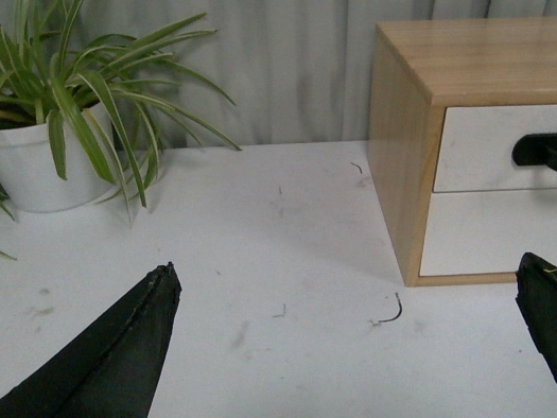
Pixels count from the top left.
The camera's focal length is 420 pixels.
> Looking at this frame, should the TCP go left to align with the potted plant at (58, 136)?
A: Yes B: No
A
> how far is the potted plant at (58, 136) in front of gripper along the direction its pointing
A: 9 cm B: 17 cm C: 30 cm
C
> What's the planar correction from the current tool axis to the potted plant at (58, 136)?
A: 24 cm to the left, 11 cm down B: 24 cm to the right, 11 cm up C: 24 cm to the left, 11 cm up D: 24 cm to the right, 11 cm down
A
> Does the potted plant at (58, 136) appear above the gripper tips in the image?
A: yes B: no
A
